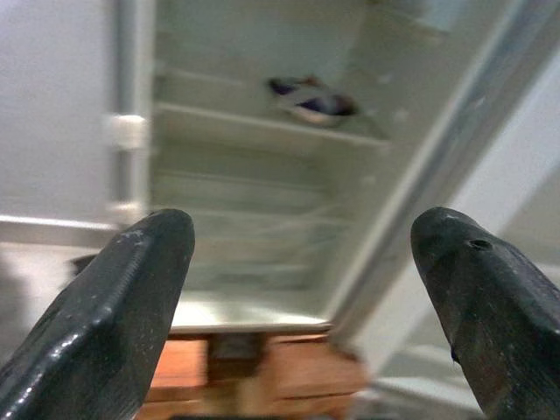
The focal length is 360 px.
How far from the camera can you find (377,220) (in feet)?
1.983

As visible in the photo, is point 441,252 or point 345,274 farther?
point 345,274

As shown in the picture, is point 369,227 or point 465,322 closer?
point 465,322

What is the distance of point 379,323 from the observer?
25.13 inches

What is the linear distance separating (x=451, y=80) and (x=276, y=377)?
63.8 centimetres

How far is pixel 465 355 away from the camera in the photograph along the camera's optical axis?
77mm

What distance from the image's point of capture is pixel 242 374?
87.4cm

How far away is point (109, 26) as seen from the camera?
0.318 meters

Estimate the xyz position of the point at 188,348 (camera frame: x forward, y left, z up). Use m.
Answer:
(0.679, 0.179, -0.262)

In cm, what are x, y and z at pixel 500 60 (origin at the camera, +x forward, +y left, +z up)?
(41.1, -25.3, 17.6)

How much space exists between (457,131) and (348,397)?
23.44 inches

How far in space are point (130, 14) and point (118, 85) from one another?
6.7cm

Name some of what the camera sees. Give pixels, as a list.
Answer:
- dish [311, 96]

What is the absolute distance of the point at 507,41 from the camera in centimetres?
40.5

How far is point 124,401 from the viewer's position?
0.215ft

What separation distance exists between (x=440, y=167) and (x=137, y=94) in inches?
15.14

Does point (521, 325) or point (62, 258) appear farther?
point (62, 258)

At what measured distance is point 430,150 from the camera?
0.506 metres
